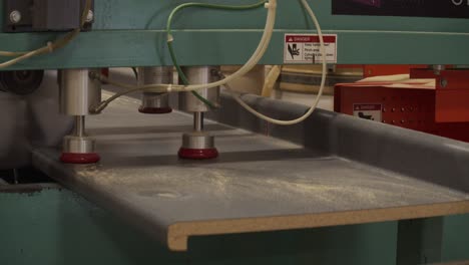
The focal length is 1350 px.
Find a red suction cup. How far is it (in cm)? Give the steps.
Pixel: (79, 158)
Endpoints: (60, 158), (100, 158)
Size in the image = 100 − 60 = 40 px
Physical size ≈ 6.8 cm
Depth = focal length × physical size ÷ size in the image = 1350 × 6.8 ÷ 40 = 229.5 cm
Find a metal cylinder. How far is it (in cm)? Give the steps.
Pixel: (78, 92)
Endpoints: (74, 69), (81, 114)
Size in the image = √((81 − 74)² + (114 − 69)²) = 46 px
Physical size ≈ 7.6 cm
Depth = focal length × physical size ÷ size in the image = 1350 × 7.6 ÷ 46 = 223.0 cm
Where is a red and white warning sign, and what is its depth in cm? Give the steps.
Pixel: (309, 48)
Endpoints: (285, 49), (336, 48)
Size in the image = √((336 − 285)² + (49 − 48)²) = 51 px
Physical size ≈ 8.9 cm
Depth = focal length × physical size ÷ size in the image = 1350 × 8.9 ÷ 51 = 235.6 cm
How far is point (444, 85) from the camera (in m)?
2.80
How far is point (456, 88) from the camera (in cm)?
281.0
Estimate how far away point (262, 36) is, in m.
2.31
